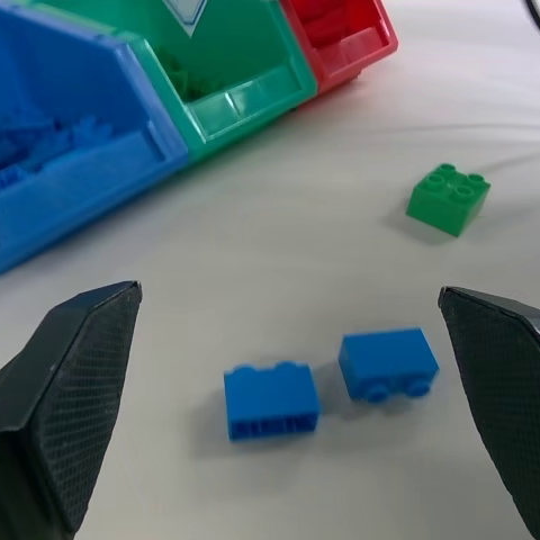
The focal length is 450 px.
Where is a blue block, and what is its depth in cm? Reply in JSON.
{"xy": [271, 402], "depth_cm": 15.0}
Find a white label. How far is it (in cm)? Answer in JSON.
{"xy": [188, 21], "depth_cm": 33.2}
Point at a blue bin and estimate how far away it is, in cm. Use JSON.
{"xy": [36, 124], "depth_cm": 29.7}
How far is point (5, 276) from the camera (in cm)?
21.7
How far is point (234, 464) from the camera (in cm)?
14.9
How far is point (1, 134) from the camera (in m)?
0.29
